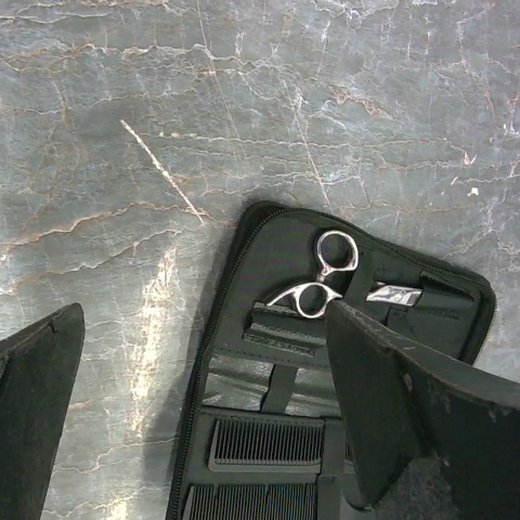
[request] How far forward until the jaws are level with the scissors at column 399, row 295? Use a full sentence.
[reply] The along-axis distance from the fingertips to the scissors works out to 7.9 centimetres.
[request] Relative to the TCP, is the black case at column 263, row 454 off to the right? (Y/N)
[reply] Y
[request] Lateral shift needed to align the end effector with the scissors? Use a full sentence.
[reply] To be in line with the scissors, the fingertips should slide 12.7 centimetres to the right.
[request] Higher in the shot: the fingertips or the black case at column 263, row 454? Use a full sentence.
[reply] The fingertips are higher in the shot.
